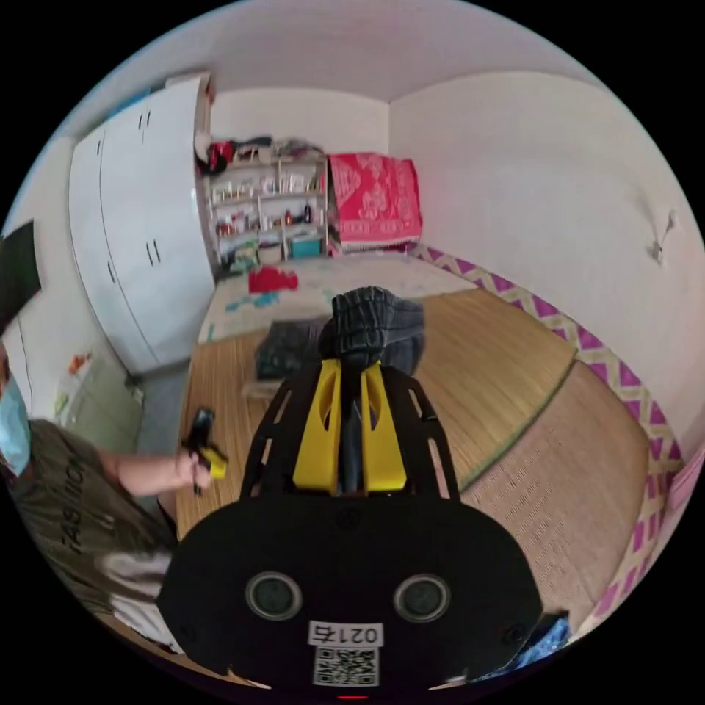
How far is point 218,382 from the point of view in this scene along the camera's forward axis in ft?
3.410

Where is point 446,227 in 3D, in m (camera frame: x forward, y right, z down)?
(2.677, 1.531, -2.003)

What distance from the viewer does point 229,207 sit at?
2.522 m

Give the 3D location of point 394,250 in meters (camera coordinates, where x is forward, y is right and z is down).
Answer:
(3.520, 0.868, -1.960)

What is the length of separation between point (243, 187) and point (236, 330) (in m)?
2.737

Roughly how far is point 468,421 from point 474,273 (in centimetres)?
252.7

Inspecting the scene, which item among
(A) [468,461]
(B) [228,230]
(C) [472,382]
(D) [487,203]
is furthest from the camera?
(B) [228,230]

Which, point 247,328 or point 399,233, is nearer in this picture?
point 247,328

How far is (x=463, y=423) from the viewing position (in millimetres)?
879

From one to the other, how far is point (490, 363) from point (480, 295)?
1.405 m

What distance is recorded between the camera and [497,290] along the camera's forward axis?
89.31 inches

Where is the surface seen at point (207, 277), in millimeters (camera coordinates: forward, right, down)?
(2296, -1879, -1053)

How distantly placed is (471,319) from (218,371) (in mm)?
2013

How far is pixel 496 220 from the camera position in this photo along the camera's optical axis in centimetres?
192.3

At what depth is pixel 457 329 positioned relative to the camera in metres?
1.521

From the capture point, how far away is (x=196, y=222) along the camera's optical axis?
6.071ft

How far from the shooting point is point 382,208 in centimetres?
287.7

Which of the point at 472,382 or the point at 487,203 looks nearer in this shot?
the point at 472,382

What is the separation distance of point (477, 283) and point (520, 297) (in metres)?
0.672

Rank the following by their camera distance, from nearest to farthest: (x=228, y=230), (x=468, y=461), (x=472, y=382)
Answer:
1. (x=468, y=461)
2. (x=472, y=382)
3. (x=228, y=230)

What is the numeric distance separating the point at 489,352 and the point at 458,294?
1086 mm

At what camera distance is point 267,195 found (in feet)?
8.400

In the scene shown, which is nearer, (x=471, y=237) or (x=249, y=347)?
(x=249, y=347)
